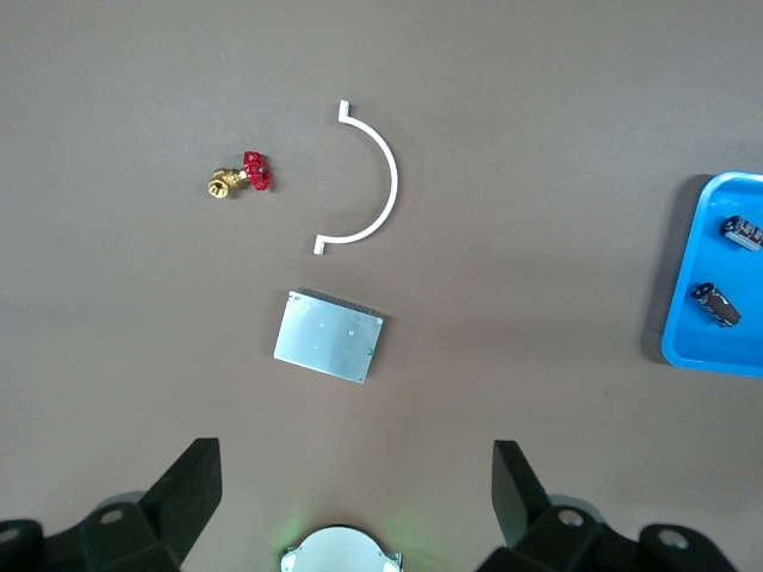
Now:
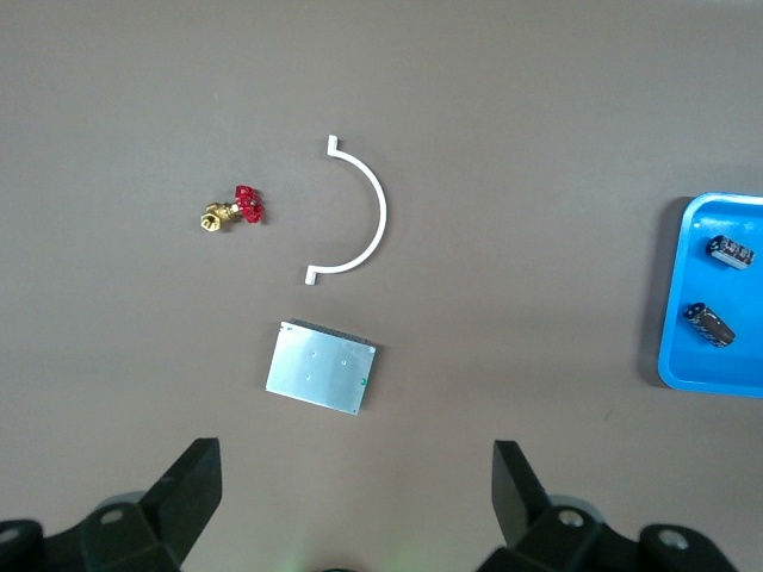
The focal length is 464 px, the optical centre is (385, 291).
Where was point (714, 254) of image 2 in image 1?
[728, 234]
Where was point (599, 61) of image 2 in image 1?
[626, 27]
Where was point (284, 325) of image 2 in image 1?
[292, 295]
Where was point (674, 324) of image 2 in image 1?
[681, 303]
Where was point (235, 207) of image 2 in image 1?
[243, 174]
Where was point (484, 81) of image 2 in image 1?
[504, 46]
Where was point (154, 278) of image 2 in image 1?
[161, 243]
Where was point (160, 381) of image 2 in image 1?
[169, 346]
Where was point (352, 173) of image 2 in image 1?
[363, 140]
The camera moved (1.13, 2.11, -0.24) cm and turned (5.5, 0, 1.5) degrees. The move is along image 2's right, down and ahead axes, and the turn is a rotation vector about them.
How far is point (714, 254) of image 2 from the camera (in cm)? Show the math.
Same point in image 1: (728, 234)
Lens distortion: small
With the camera's turn undone = (728, 234) rotated by (-5.5, 0, -1.5) degrees = (724, 270)
Shift in y = 270 - 254 = 16 px
Pixels from centre = 270 - 291 = -21 px
Depth = (focal length * move down - pixels from centre * move ahead) / shift = (464 * 2.11 - (-21) * (-0.24)) / 16 = (979.04 - 5.04) / 16 = 974 / 16 = 60.9 cm
